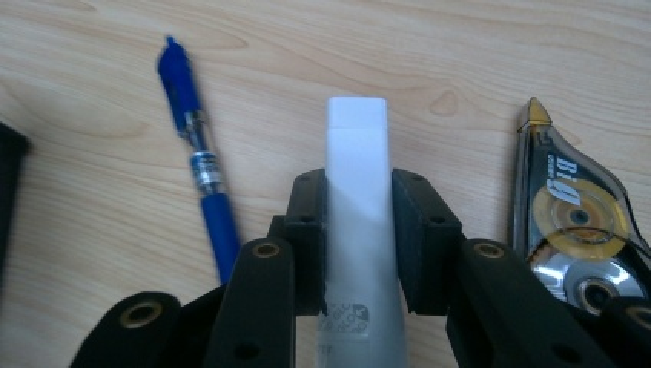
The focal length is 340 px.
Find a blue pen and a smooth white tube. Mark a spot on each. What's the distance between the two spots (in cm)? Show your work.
Blue pen: at (175, 71), depth: about 15.8 cm
Smooth white tube: at (363, 341), depth: about 8.0 cm
Difference across the image: about 12.1 cm
Depth difference = 15.8 - 8.0 = 7.8 cm
Total distance = sqrt(difference across the image^2 + depth difference^2) = sqrt(12.1^2 + 7.8^2) = 14.4 cm
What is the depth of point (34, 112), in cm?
16.7
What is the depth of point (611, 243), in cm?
11.3
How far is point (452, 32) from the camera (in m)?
0.168
